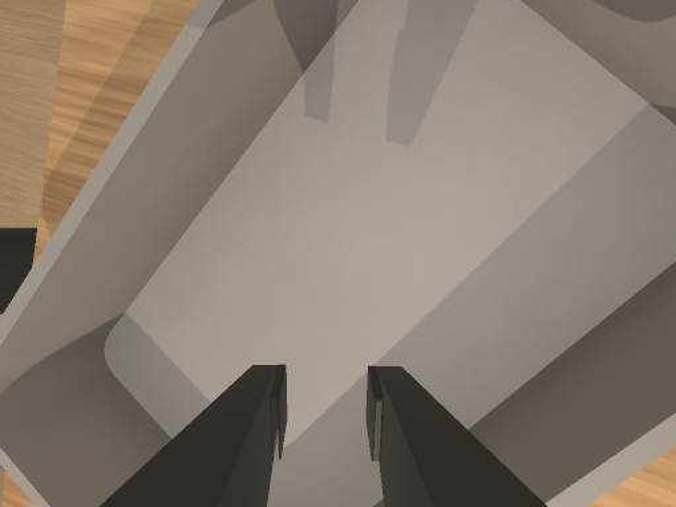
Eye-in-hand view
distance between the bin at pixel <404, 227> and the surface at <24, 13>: 54.3 in
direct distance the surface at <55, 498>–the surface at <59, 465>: 0.6 in
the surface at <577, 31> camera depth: 5.8 in
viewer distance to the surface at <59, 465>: 6.4 in
